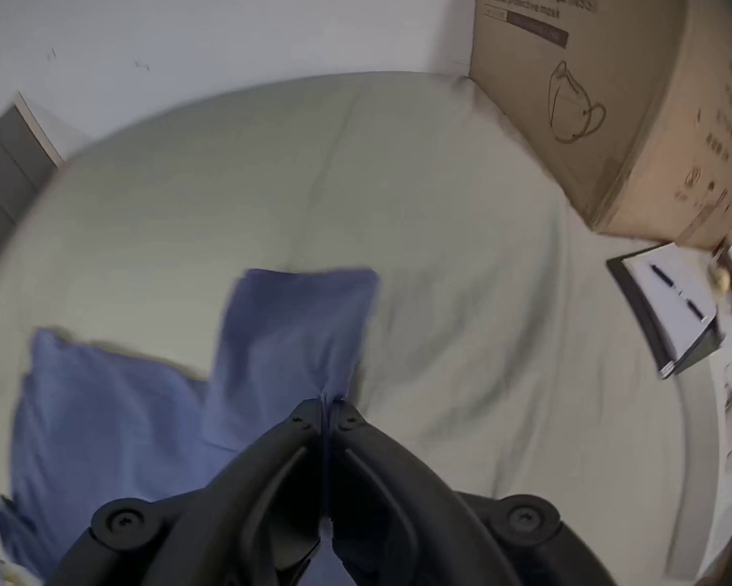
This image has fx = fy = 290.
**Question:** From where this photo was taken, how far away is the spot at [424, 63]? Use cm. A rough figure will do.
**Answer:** 60 centimeters

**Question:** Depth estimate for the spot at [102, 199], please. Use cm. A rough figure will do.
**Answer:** 37 centimeters

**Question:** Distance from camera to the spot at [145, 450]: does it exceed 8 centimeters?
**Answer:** yes

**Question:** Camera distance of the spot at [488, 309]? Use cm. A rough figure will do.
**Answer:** 25 centimeters

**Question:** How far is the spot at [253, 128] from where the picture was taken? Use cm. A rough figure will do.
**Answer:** 45 centimeters

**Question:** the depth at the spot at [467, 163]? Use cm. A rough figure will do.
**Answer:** 37 centimeters

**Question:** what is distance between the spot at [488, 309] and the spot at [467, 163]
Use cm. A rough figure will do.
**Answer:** 23 centimeters

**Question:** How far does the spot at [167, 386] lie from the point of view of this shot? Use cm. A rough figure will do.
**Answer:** 20 centimeters

